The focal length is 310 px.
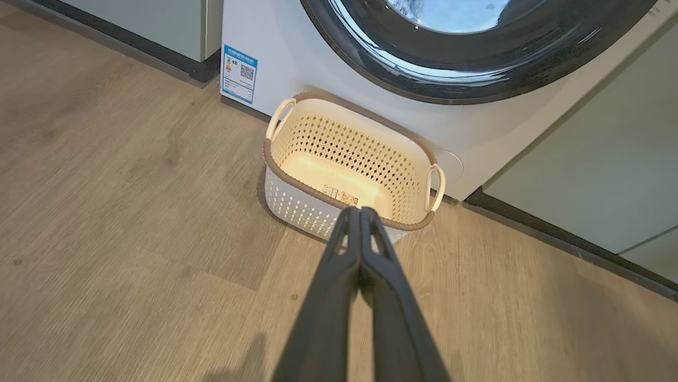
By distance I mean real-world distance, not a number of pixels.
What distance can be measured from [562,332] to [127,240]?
0.844 metres

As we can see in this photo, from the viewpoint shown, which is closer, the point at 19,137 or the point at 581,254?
the point at 19,137

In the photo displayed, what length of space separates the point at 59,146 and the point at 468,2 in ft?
2.299

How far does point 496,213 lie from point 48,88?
3.360 feet

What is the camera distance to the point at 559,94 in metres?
0.457

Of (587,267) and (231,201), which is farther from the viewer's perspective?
(587,267)

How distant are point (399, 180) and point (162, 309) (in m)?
0.459

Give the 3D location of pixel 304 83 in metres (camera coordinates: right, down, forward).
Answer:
(-0.066, -0.206, 0.590)

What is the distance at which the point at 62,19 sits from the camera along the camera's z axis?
0.713 m

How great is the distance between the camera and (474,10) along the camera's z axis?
1.317ft

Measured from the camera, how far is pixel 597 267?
31.52 inches

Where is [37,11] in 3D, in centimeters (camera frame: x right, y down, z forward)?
(-70.7, -42.0, 70.5)

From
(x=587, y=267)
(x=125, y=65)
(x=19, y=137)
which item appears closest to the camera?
(x=19, y=137)

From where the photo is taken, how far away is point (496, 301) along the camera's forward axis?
62.5cm

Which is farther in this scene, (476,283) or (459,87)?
(476,283)

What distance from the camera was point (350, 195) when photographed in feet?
2.150

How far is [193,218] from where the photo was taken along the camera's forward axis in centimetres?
53.6

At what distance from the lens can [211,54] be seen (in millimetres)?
617

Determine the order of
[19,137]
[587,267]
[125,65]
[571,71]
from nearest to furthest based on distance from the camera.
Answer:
[571,71] < [19,137] < [125,65] < [587,267]

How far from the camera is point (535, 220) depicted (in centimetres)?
70.9

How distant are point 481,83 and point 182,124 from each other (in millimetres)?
571

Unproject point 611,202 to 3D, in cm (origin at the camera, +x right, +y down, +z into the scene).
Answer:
(57.2, 2.6, 60.1)

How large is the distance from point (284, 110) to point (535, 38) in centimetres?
39.4
